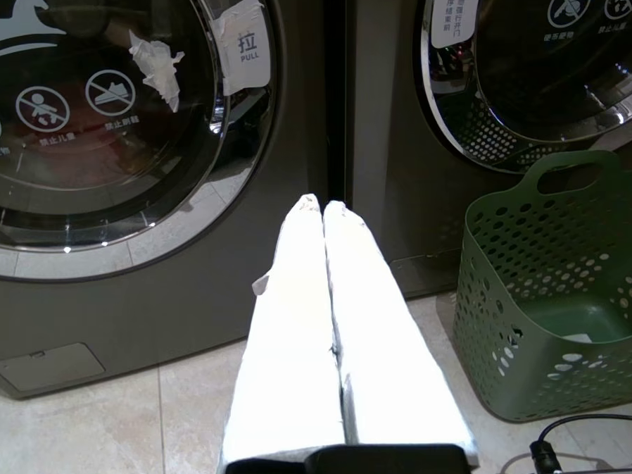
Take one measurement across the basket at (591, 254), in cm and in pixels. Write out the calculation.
Actual span ≈ 39.9 cm
Opposite edges: (591, 151), (591, 410)
Span in pixels = 410 - 151 = 259 px
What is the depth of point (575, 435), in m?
0.735
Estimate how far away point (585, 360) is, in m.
0.553
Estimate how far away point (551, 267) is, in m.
0.836
